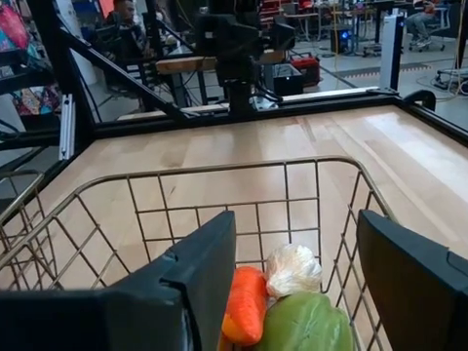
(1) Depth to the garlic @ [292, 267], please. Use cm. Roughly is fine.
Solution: 20 centimetres
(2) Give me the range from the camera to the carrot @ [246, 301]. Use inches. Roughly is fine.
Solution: 7 inches
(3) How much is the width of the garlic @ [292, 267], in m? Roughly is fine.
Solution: 0.04 metres
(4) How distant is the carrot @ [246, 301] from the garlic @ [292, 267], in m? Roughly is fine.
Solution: 0.04 metres
